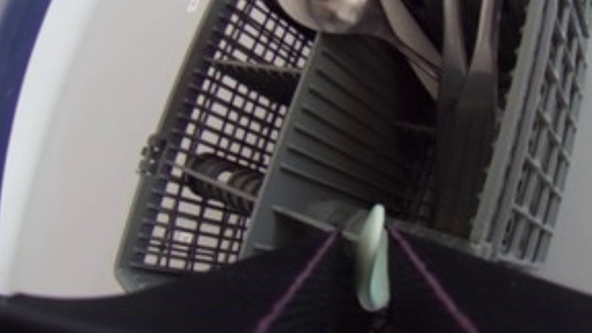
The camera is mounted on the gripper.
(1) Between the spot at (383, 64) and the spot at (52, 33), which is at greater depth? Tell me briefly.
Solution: Probably the spot at (52, 33).
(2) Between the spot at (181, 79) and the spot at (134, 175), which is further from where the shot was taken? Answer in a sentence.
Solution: The spot at (134, 175) is further.
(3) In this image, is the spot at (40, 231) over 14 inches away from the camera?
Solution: yes
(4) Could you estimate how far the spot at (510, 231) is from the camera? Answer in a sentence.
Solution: Its depth is about 4.9 inches.
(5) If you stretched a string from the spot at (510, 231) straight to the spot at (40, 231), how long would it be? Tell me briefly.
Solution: About 22.9 inches apart.
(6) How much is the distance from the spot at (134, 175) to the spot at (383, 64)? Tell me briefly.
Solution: Straight line: 12.3 inches.
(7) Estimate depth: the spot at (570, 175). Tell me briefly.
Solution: 7.8 inches or so.
